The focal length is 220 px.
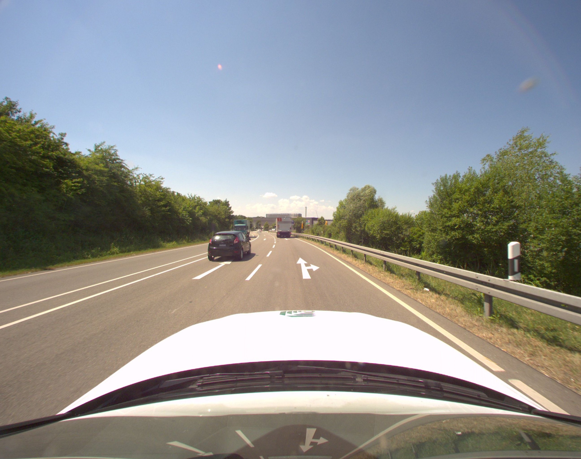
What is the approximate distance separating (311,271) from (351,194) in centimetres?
3289

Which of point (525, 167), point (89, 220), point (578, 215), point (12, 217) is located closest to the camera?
point (578, 215)

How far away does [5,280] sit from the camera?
696cm

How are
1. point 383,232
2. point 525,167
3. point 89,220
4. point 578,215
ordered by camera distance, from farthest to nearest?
point 383,232 > point 89,220 > point 525,167 > point 578,215

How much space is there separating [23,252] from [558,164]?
95.8ft

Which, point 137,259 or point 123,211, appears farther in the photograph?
point 123,211

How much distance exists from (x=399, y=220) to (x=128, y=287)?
27905mm

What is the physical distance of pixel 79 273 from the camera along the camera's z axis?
27.1ft

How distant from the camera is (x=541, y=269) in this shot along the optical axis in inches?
480

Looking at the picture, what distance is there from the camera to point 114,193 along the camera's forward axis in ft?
58.5

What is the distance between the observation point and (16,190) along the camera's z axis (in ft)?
36.0

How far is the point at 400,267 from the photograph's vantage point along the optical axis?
722 cm

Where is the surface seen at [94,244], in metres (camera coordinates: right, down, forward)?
(-13.04, 1.06, 14.17)

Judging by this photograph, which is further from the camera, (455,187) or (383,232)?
(383,232)

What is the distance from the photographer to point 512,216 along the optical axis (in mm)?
13389

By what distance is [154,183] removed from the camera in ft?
87.8

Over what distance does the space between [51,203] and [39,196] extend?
36.2 inches

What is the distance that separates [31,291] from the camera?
5755 mm

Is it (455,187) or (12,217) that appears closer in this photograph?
(12,217)

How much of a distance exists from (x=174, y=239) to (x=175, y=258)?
15.4 metres

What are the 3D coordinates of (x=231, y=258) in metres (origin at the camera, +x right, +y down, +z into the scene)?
(-2.95, 1.40, 10.12)

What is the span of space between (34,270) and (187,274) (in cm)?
648

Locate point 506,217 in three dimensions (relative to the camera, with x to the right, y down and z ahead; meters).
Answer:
(13.35, -0.63, 13.66)
